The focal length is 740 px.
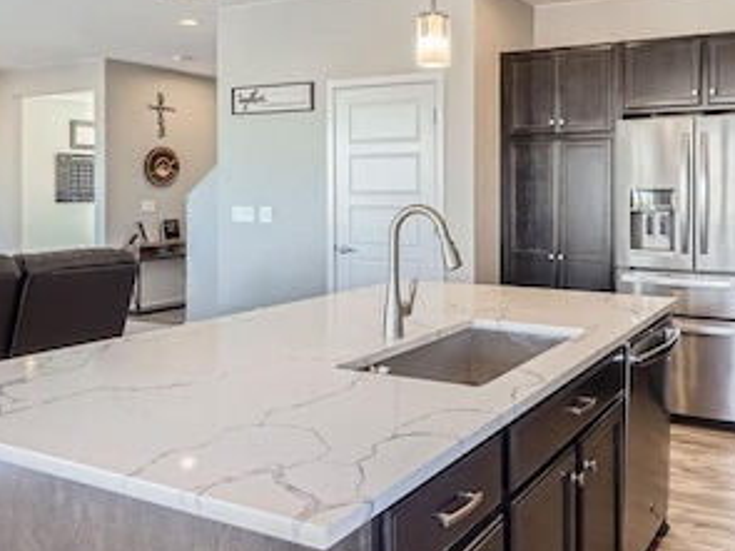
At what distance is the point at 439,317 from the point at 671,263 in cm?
217

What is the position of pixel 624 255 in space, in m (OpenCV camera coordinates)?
(1.55, -0.12, 4.28)

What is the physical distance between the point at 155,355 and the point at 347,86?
331 centimetres

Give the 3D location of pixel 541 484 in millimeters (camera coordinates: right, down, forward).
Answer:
(418, 484, 1773)

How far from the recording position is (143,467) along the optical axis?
131cm

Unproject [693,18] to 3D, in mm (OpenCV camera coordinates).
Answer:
(2204, -1726, 4567)

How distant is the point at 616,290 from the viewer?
14.3 feet

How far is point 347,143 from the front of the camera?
512cm

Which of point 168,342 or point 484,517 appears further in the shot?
point 168,342

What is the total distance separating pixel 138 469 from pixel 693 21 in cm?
461

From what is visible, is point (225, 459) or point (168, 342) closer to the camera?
point (225, 459)

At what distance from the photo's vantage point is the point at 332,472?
1255 mm

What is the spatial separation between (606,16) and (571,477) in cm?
398

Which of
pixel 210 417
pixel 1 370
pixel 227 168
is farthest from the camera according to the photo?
pixel 227 168

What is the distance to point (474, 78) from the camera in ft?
14.8

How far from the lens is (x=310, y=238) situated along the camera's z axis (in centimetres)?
550

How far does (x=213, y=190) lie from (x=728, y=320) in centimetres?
447

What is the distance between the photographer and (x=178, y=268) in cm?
912

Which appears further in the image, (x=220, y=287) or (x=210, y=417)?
(x=220, y=287)

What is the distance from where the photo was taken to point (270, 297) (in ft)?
19.1

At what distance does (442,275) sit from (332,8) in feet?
6.67

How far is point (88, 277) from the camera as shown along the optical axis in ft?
14.8

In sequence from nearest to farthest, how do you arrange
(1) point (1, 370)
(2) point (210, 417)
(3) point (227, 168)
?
(2) point (210, 417), (1) point (1, 370), (3) point (227, 168)
